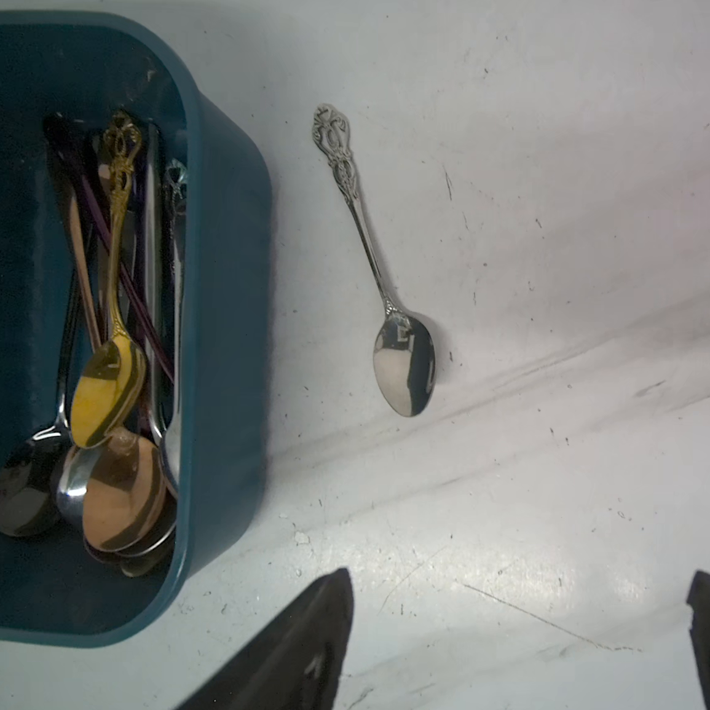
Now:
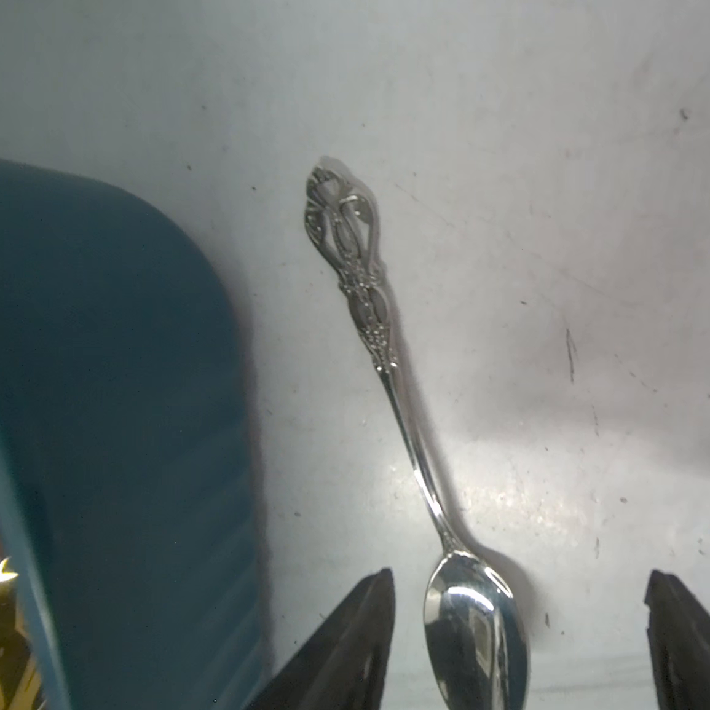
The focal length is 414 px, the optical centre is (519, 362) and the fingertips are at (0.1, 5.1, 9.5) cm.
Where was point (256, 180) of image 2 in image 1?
[287, 118]
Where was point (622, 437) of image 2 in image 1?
[480, 227]
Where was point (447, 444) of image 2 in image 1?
[386, 247]
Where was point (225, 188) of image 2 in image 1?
[271, 123]
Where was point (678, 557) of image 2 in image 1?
[519, 295]
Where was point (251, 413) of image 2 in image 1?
[271, 247]
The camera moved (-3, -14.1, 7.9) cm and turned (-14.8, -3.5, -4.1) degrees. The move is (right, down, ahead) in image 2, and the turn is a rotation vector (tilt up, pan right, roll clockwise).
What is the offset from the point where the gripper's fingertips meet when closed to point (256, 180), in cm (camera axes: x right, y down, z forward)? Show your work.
Same point in image 1: (287, 118)
Lens distortion: small, but non-square pixels can throw off triangulation
Depth by eye ≈ 11.3 cm
Right of the camera ≈ -7.2 cm
Down from the camera ≈ -4.6 cm
Offset = (right, down, depth) - fingertips = (-7.2, -4.6, 11.3) - (0.1, 5.1, 9.5) = (-7.3, -9.7, 1.8) cm
If I closed now, would that point be between the fingertips? no
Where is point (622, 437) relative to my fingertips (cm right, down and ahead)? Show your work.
Same point in image 1: (480, 227)
Lens distortion: small
Corrected for the turn = (480, 227) rotated by (14.8, 3.5, 4.1) degrees = (517, 93)
Parallax in y = 93 - 437 = -344 px
Pixels from centre = 93 - 362 = -269 px
Depth = (focal length · move down - pixels from centre · move ahead) / parallax = (414 · (-14.1) - (-269) · 7.9) / (-344) = (-5837.4 - (-2125.1)) / (-344) = -3712.3 / (-344) = 10.8 cm
Right of the camera = (x - centre x) · depth / focal length = (622 - 519) · 10.8 / 414 = 2.7 cm
Down from the camera = (y - centre y) · depth / focal length = (437 - 362) · 10.8 / 414 = 2.0 cm
Offset = (right, down, depth) - fingertips = (2.7, 2.0, 10.8) - (0.1, 5.1, 9.5) = (2.6, -3.1, 1.3) cm
If I closed now, would that point be between the fingertips? no
